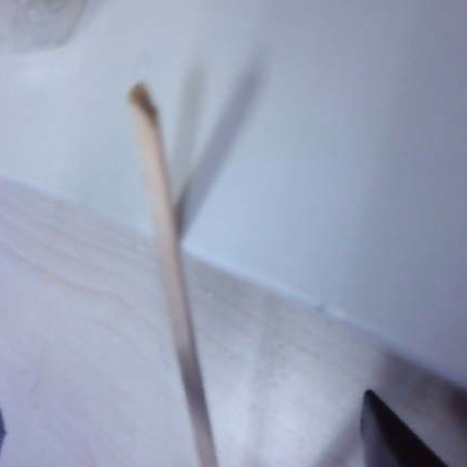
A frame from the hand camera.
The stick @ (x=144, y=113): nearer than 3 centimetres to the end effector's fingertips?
No

